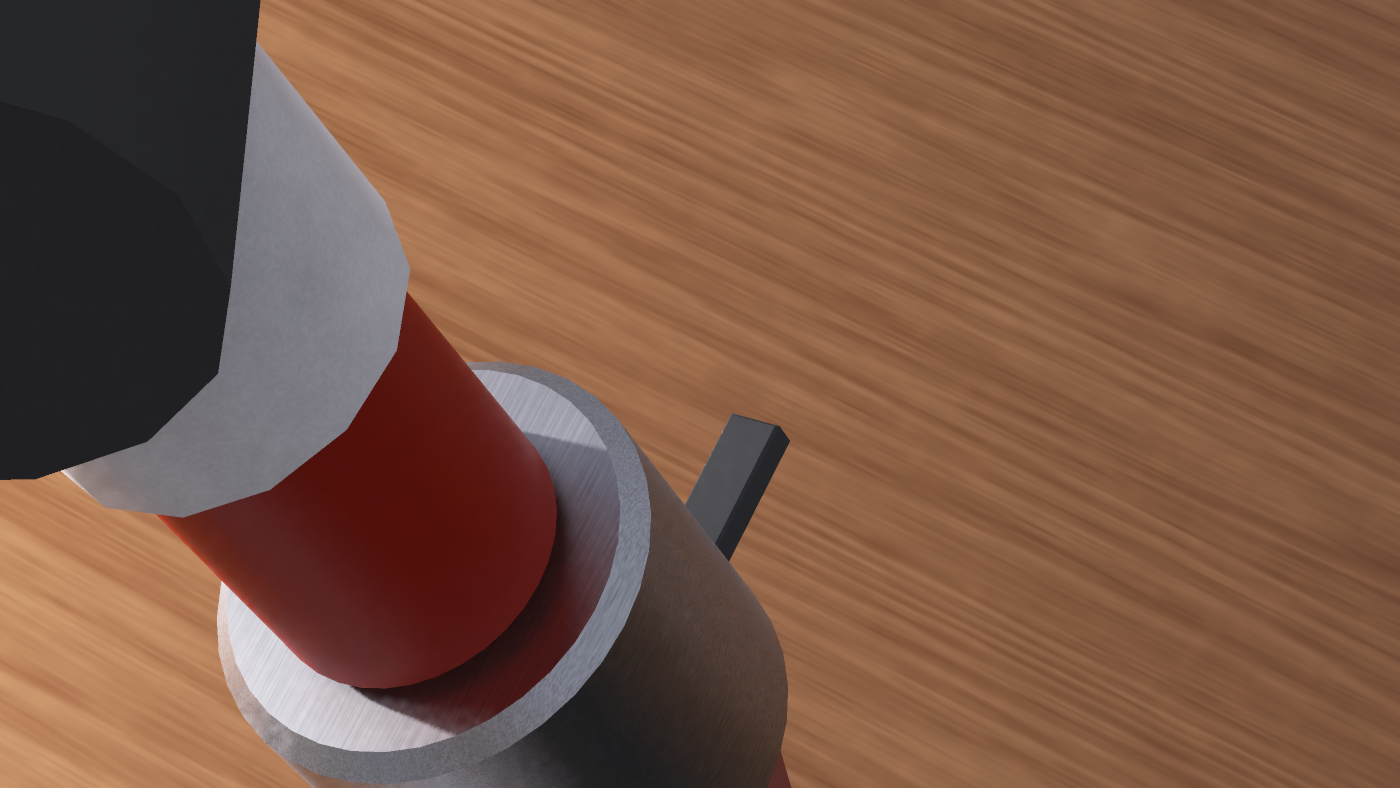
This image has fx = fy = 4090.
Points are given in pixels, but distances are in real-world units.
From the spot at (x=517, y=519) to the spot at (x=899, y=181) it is 471 mm.
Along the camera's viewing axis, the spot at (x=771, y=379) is 1004 mm out.
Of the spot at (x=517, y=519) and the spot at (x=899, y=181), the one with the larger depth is the spot at (x=899, y=181).
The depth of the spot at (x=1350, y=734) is 935 mm.
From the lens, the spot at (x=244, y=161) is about 506 mm away.
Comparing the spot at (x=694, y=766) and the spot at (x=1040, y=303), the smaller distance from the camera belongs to the spot at (x=694, y=766).
